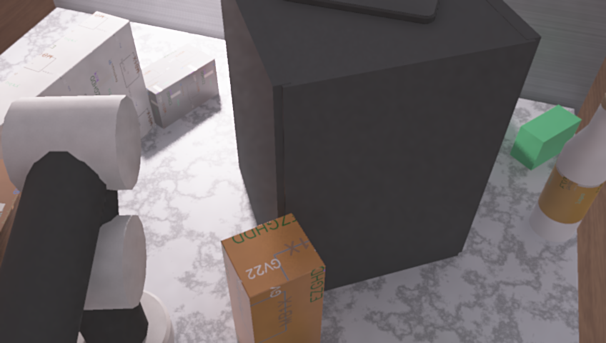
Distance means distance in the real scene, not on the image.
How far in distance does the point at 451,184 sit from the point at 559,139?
317 millimetres

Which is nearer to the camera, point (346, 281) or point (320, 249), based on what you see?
point (320, 249)

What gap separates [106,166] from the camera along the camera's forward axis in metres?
0.482

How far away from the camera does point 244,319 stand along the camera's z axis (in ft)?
1.784

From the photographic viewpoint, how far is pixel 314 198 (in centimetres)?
56.5

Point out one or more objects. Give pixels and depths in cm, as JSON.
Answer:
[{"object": "box", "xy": [274, 284], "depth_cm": 48.7}]

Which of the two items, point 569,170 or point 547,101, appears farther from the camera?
point 547,101

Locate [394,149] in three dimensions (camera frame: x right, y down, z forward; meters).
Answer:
(0.090, -0.021, 0.548)

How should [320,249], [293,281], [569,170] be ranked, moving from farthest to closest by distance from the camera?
[569,170] → [320,249] → [293,281]

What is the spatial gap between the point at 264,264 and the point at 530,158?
1.699 feet

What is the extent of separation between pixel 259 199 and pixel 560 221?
1.290 feet

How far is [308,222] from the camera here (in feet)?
1.939

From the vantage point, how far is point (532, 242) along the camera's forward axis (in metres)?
0.758

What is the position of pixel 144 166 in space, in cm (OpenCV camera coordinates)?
(-24.0, -0.7, 84.9)

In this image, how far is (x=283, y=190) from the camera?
1.795 feet

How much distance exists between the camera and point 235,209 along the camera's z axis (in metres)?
0.793

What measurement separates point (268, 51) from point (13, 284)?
27.3 centimetres

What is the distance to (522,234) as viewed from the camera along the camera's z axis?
767 millimetres
